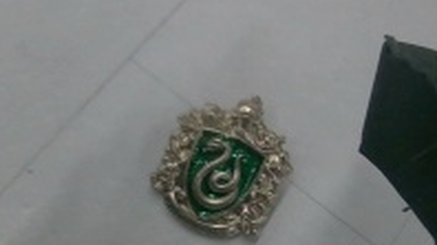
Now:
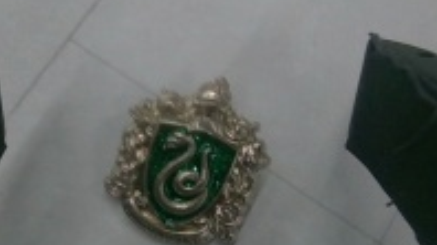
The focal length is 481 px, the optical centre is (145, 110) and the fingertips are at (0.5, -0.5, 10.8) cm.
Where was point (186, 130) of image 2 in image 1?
[224, 137]
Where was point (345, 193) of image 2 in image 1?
[356, 206]
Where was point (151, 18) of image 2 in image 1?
[199, 46]
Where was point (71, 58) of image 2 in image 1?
[130, 74]
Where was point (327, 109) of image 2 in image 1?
[345, 134]
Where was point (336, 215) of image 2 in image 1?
[347, 225]
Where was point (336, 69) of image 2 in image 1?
[354, 102]
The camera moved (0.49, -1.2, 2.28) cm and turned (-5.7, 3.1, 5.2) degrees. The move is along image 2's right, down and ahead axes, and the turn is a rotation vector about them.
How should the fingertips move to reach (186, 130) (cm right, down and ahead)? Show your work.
Same point in image 1: (224, 137)
Lens distortion: small
Corrected for the turn = (224, 137) rotated by (5.7, -3.1, -5.2) degrees = (197, 83)
Disparity in y = 83 − 130 = -47 px
Pixels from centre = 83 − 110 = -27 px
Depth = (focal length × move down − pixels from centre × move ahead) / disparity = (481 × (-1.2) − (-27) × 2.28) / (-47) = (-577.2 − (-61.56)) / (-47) = -515.64 / (-47) = 11.0 cm
Right of the camera = (x − centre x) × depth / focal length = (186 − 145) × 11.0 / 481 = 0.9 cm
Down from the camera = (y − centre y) × depth / focal length = (130 − 110) × 11.0 / 481 = 0.5 cm
Offset = (right, down, depth) − fingertips = (0.9, 0.5, 11.0) − (0.5, -0.5, 10.8) = (0.4, 1.0, 0.2) cm
Between the fingers? yes
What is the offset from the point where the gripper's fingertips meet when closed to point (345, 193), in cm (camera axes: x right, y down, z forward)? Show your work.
Same point in image 1: (356, 206)
Lens distortion: small
Corrected for the turn = (356, 206) rotated by (5.7, -3.1, -5.2) degrees = (329, 138)
Disparity in y = 138 − 193 = -55 px
Pixels from centre = 138 − 110 = 28 px
Depth = (focal length × move down − pixels from centre × move ahead) / disparity = (481 × (-1.2) − 28 × 2.28) / (-55) = (-577.2 − 63.84) / (-55) = -641.04 / (-55) = 11.7 cm
Right of the camera = (x − centre x) × depth / focal length = (345 − 145) × 11.7 / 481 = 4.9 cm
Down from the camera = (y − centre y) × depth / focal length = (193 − 110) × 11.7 / 481 = 2.0 cm
Offset = (right, down, depth) − fingertips = (4.9, 2.0, 11.7) − (0.5, -0.5, 10.8) = (4.4, 2.5, 0.9) cm
Between the fingers? no
